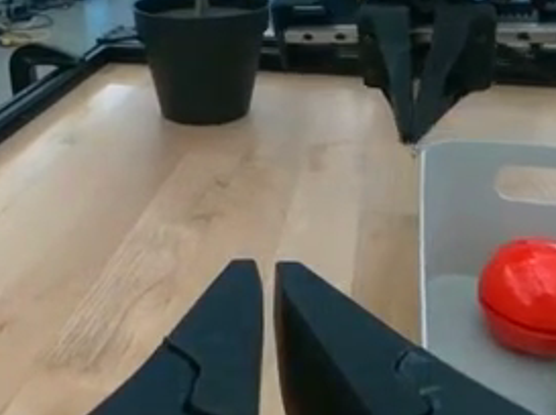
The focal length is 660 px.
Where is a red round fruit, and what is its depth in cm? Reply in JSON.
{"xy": [542, 289], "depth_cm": 29.2}
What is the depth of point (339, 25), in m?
0.41
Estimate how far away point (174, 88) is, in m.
0.56
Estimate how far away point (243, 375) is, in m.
0.07
